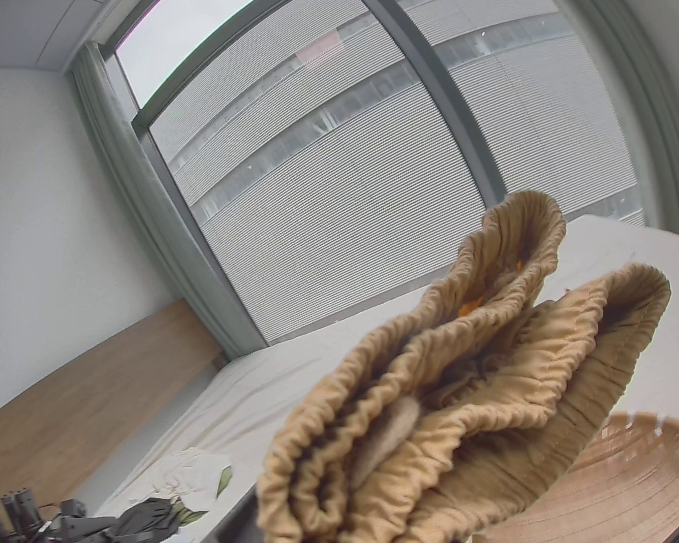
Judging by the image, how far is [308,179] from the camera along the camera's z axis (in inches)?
48.26

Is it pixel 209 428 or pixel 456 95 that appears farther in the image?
pixel 456 95

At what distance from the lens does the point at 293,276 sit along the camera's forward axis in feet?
4.410

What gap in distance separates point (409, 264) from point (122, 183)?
163.7 cm

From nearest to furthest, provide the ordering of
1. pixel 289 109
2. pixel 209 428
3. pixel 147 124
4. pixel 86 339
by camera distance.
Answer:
pixel 209 428
pixel 86 339
pixel 289 109
pixel 147 124

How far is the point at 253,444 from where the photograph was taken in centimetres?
55.4

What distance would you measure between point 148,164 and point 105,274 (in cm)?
63.5

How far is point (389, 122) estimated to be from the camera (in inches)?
43.37

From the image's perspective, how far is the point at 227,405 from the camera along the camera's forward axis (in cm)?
84.9

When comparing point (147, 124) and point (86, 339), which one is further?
point (147, 124)

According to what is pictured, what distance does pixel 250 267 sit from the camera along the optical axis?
1393 mm

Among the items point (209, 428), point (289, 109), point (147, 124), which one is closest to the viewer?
point (209, 428)

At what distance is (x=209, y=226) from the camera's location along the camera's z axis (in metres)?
1.401

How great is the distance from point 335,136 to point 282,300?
0.856m

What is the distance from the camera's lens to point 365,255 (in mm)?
1243

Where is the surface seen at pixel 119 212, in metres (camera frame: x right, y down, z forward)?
(-1.284, -0.403, 1.271)

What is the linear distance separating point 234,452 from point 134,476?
0.517 meters

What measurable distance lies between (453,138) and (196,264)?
136.5 cm

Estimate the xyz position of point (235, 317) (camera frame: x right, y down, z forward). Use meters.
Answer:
(-0.570, 0.241, 1.354)

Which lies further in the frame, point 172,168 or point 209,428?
point 172,168

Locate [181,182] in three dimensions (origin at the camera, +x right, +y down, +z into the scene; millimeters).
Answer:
(-910, -549, 1386)

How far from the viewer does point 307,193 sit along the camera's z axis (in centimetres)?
124.0

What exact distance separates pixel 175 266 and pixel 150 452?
941mm
